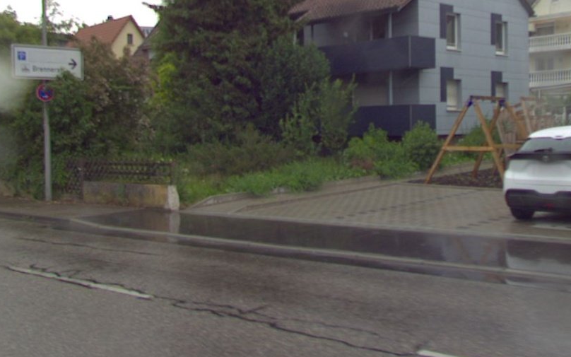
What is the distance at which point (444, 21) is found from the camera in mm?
30021

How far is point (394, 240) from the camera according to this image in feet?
34.3

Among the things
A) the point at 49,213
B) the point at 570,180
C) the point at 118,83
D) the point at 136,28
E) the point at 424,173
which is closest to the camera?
the point at 570,180

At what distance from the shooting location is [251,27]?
24145 millimetres

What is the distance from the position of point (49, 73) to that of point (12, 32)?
10.6 m

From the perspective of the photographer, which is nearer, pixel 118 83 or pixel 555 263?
pixel 555 263

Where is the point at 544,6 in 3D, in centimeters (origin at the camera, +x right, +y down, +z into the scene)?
(2160, -1392, 5808)

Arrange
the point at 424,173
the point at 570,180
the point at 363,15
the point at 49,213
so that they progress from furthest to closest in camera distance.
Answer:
the point at 363,15 > the point at 424,173 > the point at 49,213 > the point at 570,180

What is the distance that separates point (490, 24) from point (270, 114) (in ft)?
47.5

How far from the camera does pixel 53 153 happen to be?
18533mm

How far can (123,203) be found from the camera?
1611cm

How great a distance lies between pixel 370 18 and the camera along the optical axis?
30.7 meters

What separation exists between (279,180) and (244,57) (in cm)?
715

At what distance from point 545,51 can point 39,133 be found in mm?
47607

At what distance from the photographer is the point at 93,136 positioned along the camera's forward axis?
19.2 meters

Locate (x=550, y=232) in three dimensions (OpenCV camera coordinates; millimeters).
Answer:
(3998, 795, 10693)

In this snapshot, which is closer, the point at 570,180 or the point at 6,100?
the point at 570,180

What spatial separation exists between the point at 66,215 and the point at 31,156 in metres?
4.65

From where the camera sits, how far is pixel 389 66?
2811 centimetres

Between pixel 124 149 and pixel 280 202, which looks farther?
pixel 124 149

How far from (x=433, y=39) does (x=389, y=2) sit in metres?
2.33

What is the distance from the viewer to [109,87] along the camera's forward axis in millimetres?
18686

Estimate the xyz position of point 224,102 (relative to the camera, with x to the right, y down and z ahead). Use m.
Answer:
(-2.03, -2.48, 23.41)
